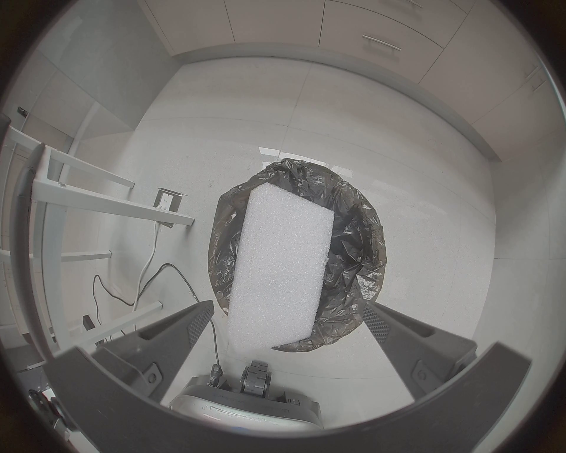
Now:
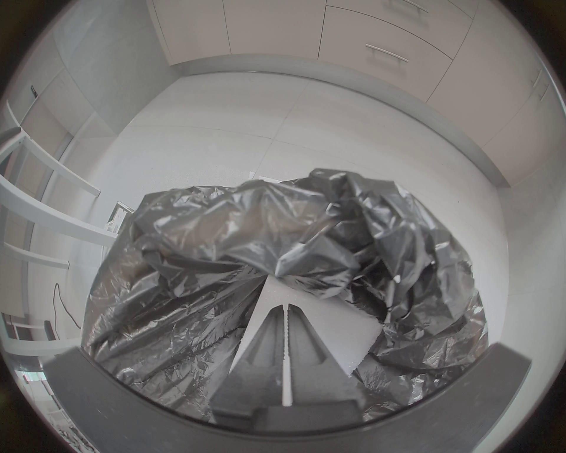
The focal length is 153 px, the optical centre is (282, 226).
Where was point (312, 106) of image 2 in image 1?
[316, 93]
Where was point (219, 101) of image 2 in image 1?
[233, 91]
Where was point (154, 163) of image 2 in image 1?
[188, 152]
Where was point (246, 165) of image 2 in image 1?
[270, 149]
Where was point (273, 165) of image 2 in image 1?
[291, 149]
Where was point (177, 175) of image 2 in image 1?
[214, 161]
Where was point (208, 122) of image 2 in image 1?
[229, 113]
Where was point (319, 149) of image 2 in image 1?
[324, 133]
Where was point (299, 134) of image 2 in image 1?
[308, 121]
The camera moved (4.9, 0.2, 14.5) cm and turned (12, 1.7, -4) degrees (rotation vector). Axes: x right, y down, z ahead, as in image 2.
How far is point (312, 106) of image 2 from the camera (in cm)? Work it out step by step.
Same point in image 1: (316, 93)
Lens distortion: too large to triangulate
Estimated depth ≈ 43.0 cm
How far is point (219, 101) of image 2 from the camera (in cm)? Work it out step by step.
Same point in image 1: (233, 91)
Lens distortion: too large to triangulate
Estimated depth ≈ 44.4 cm
